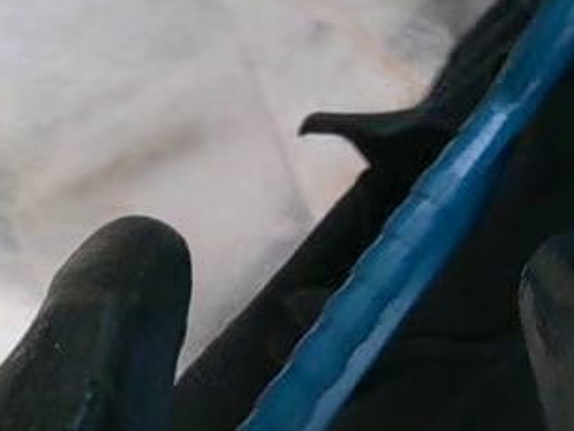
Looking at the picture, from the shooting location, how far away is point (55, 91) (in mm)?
866

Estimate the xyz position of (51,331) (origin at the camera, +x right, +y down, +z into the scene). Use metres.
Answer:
(-0.022, 0.011, 0.070)

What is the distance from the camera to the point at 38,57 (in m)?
0.881

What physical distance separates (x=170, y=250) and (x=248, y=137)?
801mm

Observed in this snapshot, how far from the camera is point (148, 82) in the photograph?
0.897 m

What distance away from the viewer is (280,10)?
987mm

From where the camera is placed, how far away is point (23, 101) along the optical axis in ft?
2.792

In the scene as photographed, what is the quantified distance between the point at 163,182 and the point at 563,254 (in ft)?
2.531

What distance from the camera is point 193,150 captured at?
0.869m

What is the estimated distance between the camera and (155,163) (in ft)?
2.793

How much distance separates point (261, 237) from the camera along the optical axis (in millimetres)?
840

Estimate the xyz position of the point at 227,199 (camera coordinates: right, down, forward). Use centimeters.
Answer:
(-6.6, -1.7, 85.0)

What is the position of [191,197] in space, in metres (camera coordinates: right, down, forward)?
(-0.105, -0.019, 0.842)

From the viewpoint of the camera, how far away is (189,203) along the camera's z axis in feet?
2.749
